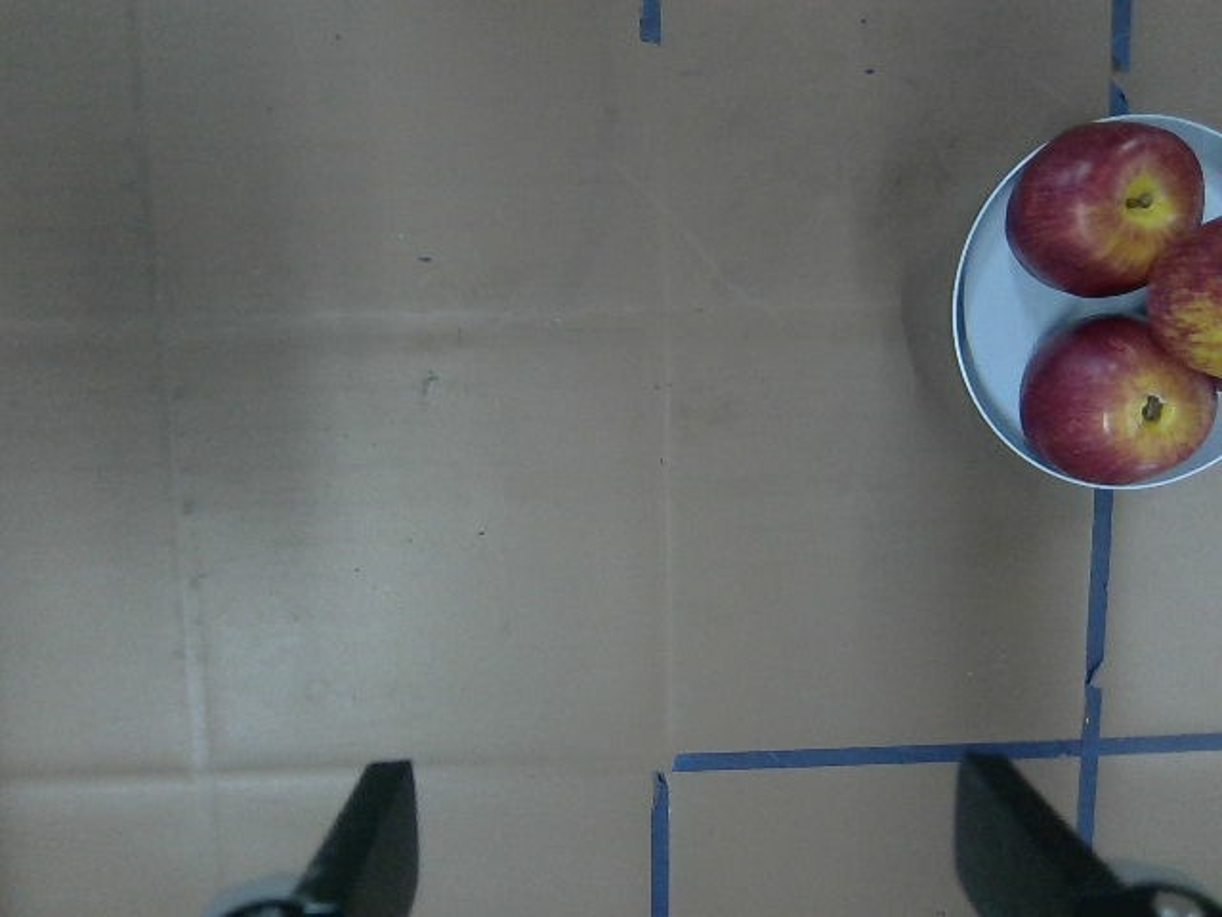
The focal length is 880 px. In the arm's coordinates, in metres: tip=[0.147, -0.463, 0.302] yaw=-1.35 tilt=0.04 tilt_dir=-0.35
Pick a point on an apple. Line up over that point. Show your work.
Apple: pixel (1110, 191)
Where the gripper would land: (628, 535)
Gap right in the picture ≈ 0.209 m
Gap up in the picture ≈ 0.157 m
Picture right, in the arm's axes = (cos(yaw), sin(yaw)) = (cos(-1.35), sin(-1.35)) = (0.219, -0.976)
Picture up, in the arm's axes = (-sin(yaw), cos(yaw)) = (0.976, 0.219)
Move = gap right × picture right + gap up × picture up = 0.209 × (0.219, -0.976) + 0.157 × (0.976, 0.219) = (0.199, -0.170) m
New position = tip + move = (0.147, -0.463) + (0.199, -0.170) = (0.346, -0.633) m
Distance to move = √(0.199² + (-0.170)²) = 0.262 m
Already lined up (within 0.02 m)? 0.262 ≥ 0.02, so no
